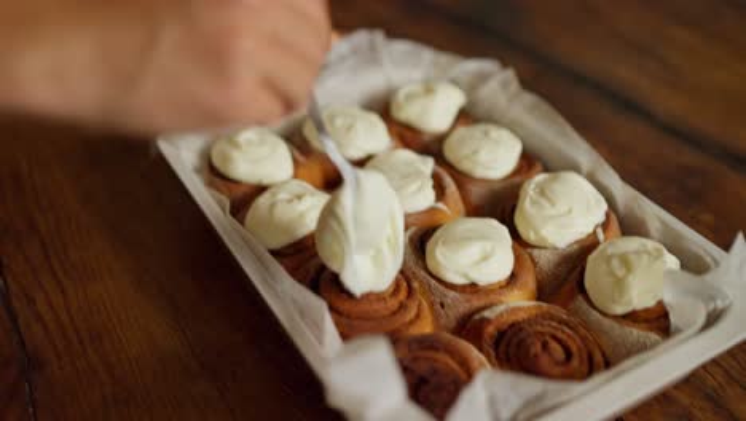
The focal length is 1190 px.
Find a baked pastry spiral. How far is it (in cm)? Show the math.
Position in the image: (536, 340)
Edges: (466, 324), (604, 358)
Size in pixels = sqrt((604 - 466)**2 + (358 - 324)**2) = 142 px
Physical size ~ 7.2 cm
Distance = focal length * physical size / size in pixels = 1190 * 7.2 / 142 = 60.3 cm
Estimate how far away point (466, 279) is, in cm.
63.1
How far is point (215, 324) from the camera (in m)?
0.63
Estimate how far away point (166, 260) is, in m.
0.67
